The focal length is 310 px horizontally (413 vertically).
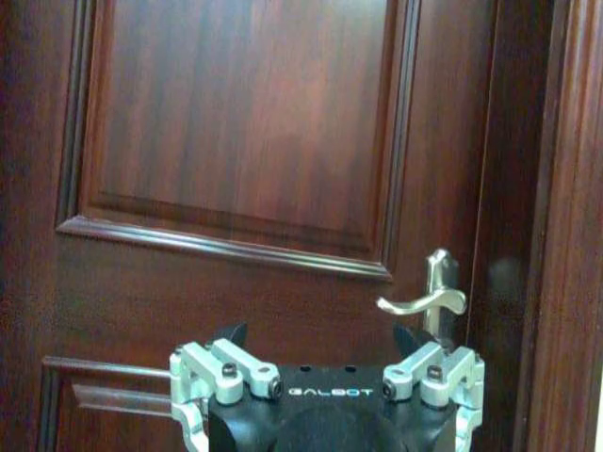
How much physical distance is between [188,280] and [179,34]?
0.249 meters

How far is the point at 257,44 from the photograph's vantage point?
0.419 meters

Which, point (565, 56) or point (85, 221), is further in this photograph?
point (85, 221)

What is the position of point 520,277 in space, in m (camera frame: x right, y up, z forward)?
(0.259, -0.044, 0.363)

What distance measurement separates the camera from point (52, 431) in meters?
0.408

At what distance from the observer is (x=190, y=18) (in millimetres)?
411

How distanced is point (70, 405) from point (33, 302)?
0.374 ft

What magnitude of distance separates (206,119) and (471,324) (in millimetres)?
428

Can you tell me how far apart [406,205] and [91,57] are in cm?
45.3

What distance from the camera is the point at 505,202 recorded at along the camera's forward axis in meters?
0.398

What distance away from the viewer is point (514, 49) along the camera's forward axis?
40.5cm

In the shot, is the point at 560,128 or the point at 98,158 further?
the point at 98,158

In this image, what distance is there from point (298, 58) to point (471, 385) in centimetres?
37.5

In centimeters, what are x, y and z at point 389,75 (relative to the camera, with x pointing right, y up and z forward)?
(12.1, 16.4, 43.6)

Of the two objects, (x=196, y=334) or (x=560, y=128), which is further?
(x=196, y=334)

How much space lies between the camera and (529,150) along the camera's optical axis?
0.369m

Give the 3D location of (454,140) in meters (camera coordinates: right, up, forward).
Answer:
(0.218, 0.096, 0.443)

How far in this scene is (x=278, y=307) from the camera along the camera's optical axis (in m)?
0.427

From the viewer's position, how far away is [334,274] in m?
0.431

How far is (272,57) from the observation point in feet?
1.382

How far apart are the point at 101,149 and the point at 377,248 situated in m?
0.390
